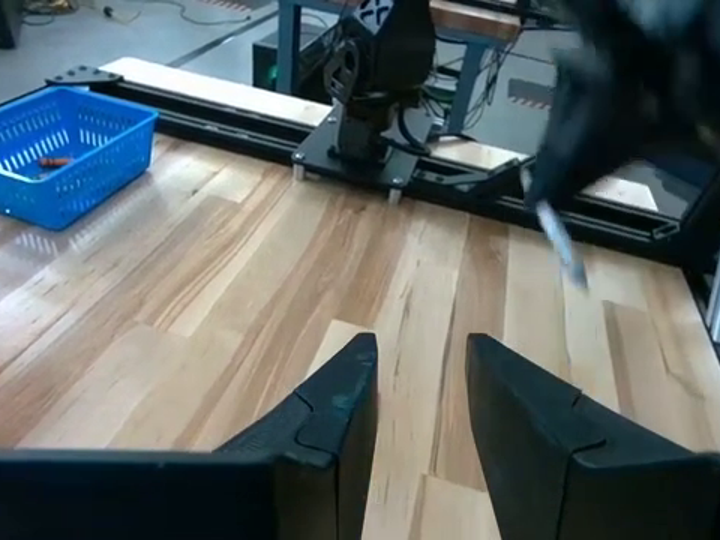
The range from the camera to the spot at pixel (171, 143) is 55.8 cm.
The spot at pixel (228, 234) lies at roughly 44.2 cm from the camera.
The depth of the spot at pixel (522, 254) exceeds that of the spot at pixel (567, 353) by 9.7 cm.
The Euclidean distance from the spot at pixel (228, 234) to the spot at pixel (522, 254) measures 28.1 cm.
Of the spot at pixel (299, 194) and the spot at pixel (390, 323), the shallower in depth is the spot at pixel (390, 323).
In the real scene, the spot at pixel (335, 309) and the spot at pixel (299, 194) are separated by 17.0 cm, point to point.
